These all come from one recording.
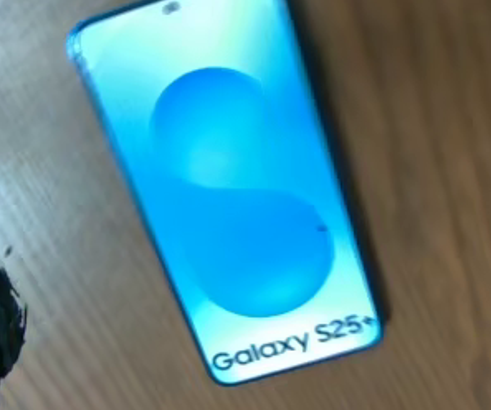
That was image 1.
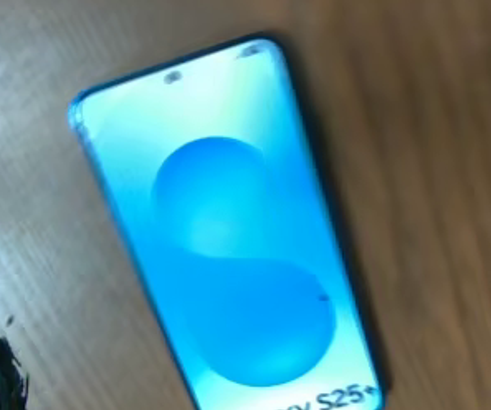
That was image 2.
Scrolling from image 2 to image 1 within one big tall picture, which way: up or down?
Down.
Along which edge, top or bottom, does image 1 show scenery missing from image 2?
Bottom.
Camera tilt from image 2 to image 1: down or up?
Down.
